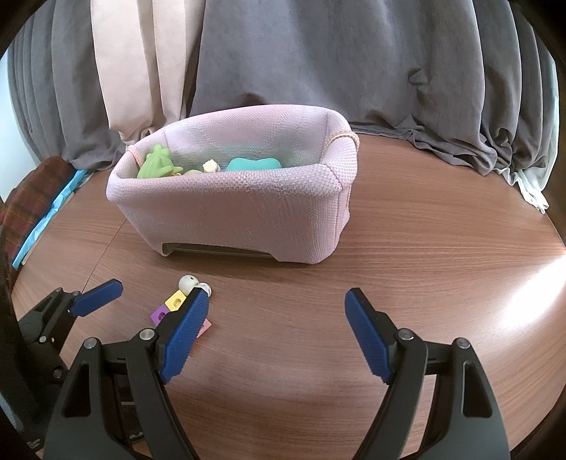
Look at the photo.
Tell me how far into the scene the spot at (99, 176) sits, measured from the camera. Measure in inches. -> I'd say 18.0 in.
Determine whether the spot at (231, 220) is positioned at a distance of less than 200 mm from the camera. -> yes
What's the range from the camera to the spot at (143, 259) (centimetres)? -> 23.0 cm from the camera.
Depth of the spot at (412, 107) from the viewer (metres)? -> 0.367 m from the camera.
